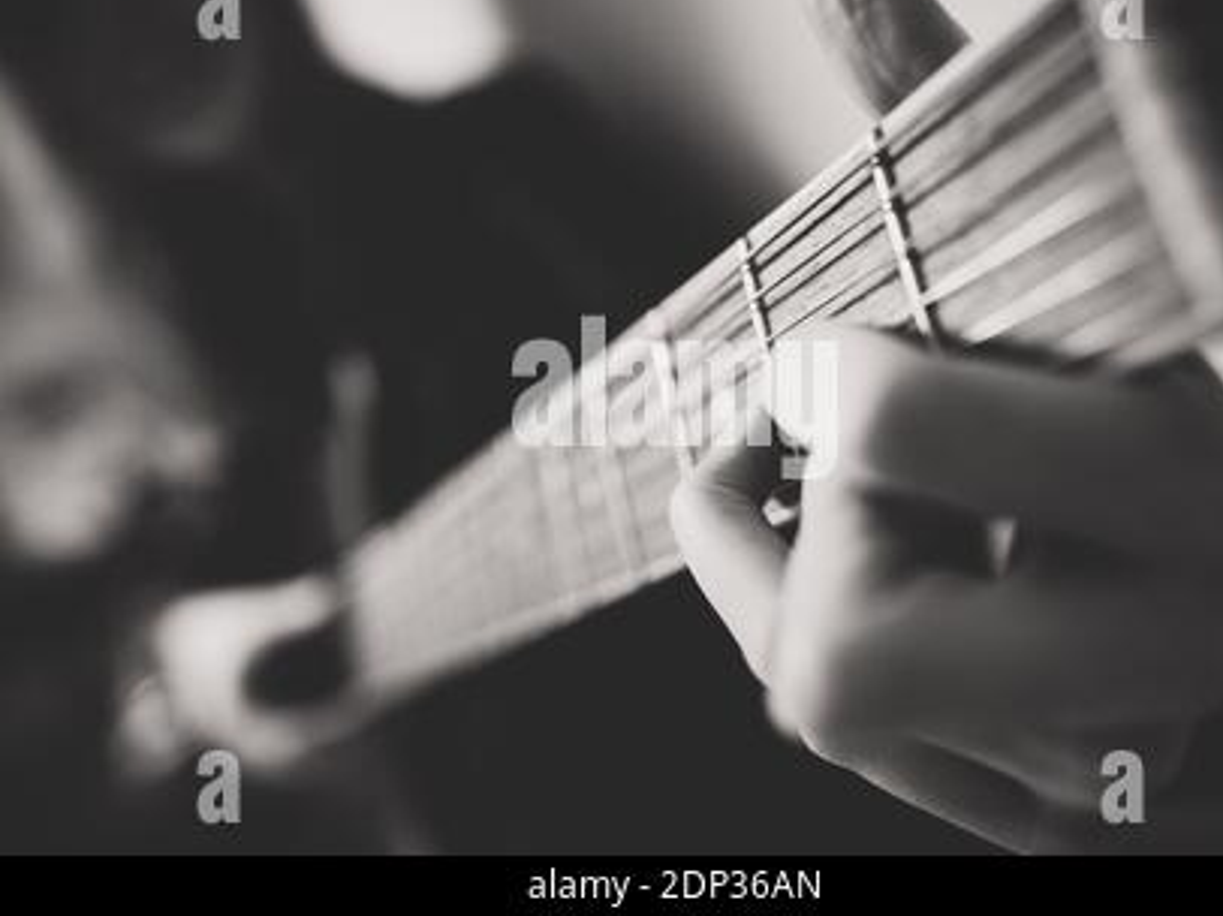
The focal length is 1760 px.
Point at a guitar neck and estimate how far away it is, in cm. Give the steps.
Location: (878, 239)
Endpoints: (353, 628), (1185, 103)
Size in pixels = √((1185 − 353)² + (628 − 103)²) = 984 px
Actual size ≈ 23.0 cm
Distance = focal length × actual size / size in pixels = 1760 × 23.0 / 984 = 41.1 cm
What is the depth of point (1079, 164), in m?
0.366
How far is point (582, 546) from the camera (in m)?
0.606
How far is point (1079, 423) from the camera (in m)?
0.367
